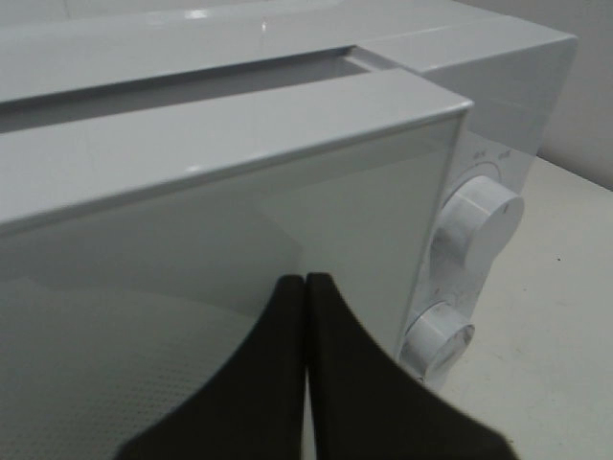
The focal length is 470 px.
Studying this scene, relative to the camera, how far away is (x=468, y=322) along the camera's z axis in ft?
0.777

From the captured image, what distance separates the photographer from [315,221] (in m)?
0.117

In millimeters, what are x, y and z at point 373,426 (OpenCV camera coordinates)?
(9, 27, 60)

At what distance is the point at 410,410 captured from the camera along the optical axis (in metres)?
0.064

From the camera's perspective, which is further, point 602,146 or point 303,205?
point 602,146

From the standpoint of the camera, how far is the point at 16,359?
88 millimetres

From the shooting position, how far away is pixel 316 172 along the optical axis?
0.354 ft

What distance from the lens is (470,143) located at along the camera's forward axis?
18.5 cm

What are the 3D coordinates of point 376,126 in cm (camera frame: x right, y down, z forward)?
(1.7, -2.0, 11.3)

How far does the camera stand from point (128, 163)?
0.294ft

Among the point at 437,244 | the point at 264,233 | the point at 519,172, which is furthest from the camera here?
the point at 519,172

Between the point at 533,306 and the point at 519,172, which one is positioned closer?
the point at 519,172

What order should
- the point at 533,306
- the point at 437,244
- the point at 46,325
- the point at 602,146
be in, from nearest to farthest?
the point at 46,325
the point at 437,244
the point at 533,306
the point at 602,146

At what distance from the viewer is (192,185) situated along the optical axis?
9.1 cm

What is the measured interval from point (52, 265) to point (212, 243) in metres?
0.030

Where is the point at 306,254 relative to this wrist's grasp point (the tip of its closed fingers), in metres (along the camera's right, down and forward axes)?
(0.000, -0.020, 0.001)

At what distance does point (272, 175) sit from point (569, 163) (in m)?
0.668

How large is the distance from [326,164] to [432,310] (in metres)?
0.156

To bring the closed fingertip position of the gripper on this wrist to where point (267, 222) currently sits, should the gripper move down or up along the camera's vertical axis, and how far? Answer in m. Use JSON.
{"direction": "up", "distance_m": 0.029}

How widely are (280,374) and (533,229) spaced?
512 millimetres

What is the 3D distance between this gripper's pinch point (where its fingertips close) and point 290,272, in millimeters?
16

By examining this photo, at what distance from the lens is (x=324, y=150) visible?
4.17 inches

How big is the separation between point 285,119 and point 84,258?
2.03 inches

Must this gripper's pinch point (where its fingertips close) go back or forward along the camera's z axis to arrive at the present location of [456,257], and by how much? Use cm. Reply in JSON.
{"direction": "forward", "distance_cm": 7.9}

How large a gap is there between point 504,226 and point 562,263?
32.4cm

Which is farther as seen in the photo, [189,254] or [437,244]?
[437,244]

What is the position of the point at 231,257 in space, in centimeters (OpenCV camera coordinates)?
(-1.7, 1.1, 10.7)
